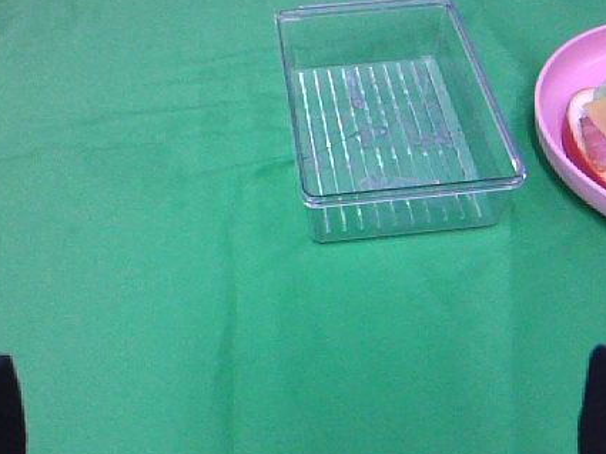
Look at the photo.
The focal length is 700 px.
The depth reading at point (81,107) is 0.529 m.
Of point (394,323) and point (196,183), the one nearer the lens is point (394,323).
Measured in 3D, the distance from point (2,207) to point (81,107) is 0.103 m.
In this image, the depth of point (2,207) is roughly 0.470 m.
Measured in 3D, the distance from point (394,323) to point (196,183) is 0.168 m.
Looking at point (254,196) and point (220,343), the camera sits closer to point (220,343).
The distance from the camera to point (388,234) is 0.446 m.
